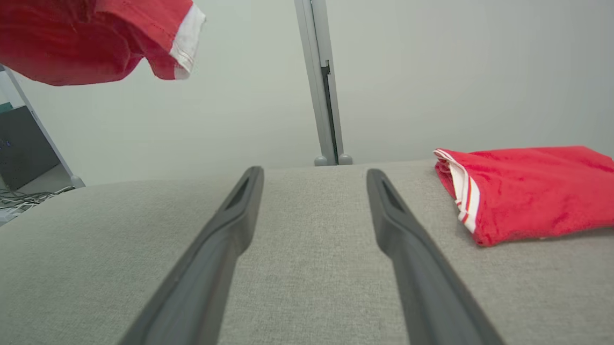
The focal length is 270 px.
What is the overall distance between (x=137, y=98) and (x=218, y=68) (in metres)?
0.29

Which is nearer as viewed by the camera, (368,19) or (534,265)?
(534,265)

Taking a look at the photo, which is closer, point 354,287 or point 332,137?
point 354,287

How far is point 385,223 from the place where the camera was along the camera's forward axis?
8.3 cm

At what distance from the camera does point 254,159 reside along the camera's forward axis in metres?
0.80

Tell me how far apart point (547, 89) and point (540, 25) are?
0.14m

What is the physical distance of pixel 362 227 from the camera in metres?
0.30

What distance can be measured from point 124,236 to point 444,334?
427 millimetres

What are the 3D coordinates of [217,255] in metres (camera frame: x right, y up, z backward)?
(-0.024, -0.022, -0.071)

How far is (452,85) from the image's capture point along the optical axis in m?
0.59

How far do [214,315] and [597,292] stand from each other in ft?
0.95

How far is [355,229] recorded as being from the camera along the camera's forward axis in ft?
0.97

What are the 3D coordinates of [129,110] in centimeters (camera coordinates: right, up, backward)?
(-54.9, 19.2, -81.9)

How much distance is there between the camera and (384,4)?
53.8 cm

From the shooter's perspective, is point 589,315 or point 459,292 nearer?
point 459,292

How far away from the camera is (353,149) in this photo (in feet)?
2.40

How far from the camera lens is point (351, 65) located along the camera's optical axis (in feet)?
2.02

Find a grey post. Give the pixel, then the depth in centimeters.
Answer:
(319, 79), 65.5 centimeters
